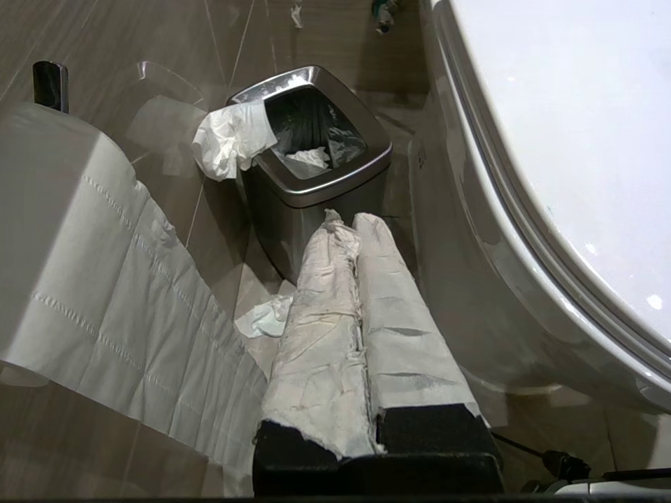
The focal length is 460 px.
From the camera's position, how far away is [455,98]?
0.480 m

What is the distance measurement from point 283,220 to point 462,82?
0.290m

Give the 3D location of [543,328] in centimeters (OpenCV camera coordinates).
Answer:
(18.6, 7.0, 41.9)

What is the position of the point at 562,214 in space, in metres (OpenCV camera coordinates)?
(0.175, -0.028, 0.363)

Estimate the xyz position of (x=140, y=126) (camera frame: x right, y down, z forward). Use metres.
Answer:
(-0.181, -0.116, 0.408)

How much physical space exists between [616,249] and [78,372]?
36.1cm

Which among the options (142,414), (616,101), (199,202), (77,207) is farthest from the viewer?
(199,202)

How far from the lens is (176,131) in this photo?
49.6cm

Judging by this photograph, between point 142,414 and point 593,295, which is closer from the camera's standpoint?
point 142,414

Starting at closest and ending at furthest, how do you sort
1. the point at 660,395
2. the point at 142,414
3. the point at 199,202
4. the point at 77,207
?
the point at 77,207 < the point at 142,414 < the point at 660,395 < the point at 199,202

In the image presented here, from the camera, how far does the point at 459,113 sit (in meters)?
0.471

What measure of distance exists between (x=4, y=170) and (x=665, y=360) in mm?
394

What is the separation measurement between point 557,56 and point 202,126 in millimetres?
407

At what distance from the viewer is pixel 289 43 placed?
1018 millimetres

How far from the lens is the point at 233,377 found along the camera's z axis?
381 mm

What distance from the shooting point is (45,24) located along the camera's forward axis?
0.873 feet

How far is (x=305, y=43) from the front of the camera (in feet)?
3.340

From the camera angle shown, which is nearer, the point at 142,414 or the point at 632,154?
the point at 142,414

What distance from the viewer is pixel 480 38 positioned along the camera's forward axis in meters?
0.469

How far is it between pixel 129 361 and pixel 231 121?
459 millimetres

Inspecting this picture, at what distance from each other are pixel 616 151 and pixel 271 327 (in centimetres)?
57.5

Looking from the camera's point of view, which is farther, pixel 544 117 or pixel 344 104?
pixel 344 104

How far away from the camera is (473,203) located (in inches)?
17.68
